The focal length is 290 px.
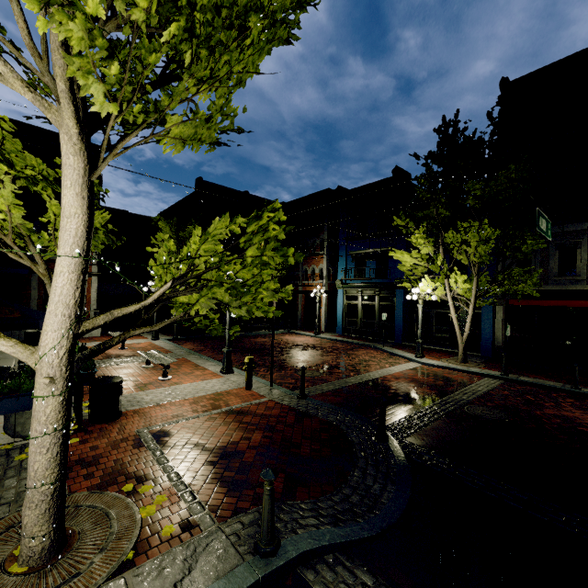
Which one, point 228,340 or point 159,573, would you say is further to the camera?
point 228,340

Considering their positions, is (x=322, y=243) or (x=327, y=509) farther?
(x=322, y=243)

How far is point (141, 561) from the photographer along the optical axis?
3088mm

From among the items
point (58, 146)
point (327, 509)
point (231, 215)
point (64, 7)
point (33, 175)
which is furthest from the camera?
point (231, 215)

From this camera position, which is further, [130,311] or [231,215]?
[231,215]

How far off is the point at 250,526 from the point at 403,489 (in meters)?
2.41

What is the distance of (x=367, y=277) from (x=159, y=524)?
706 inches

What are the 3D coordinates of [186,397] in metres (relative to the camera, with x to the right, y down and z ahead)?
(-2.91, 2.79, 7.93)

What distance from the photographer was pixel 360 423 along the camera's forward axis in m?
6.89

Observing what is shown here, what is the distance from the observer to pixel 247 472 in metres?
4.68

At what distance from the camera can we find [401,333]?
19.0m

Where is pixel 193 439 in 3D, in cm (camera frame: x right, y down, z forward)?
(-194, 281, 567)

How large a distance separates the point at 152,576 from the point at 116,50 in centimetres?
585

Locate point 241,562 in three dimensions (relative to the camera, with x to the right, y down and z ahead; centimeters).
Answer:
(-55, 282, 309)

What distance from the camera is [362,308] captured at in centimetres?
2172

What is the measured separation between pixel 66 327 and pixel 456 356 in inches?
658

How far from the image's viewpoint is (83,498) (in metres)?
3.95

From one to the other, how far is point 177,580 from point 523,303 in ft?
51.2

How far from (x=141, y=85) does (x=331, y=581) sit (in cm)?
549

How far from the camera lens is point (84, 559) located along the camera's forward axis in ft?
10.0

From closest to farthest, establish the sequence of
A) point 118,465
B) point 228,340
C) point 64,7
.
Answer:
1. point 64,7
2. point 118,465
3. point 228,340

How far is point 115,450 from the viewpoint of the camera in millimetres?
5211

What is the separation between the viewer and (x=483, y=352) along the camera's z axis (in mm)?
15508
